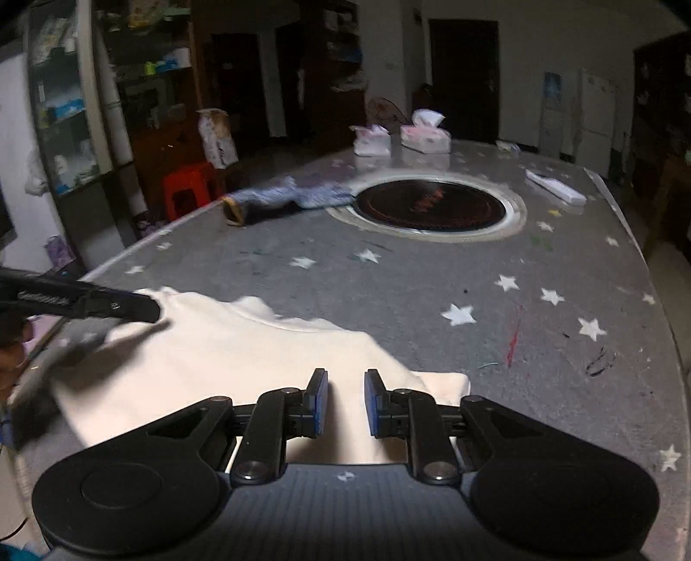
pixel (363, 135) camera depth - 71.6 centimeters
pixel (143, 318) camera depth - 20.3 centimeters
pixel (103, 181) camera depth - 139.2 centimeters
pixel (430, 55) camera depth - 356.9 centimeters
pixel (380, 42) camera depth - 313.5 centimeters
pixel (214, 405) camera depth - 8.1 centimeters
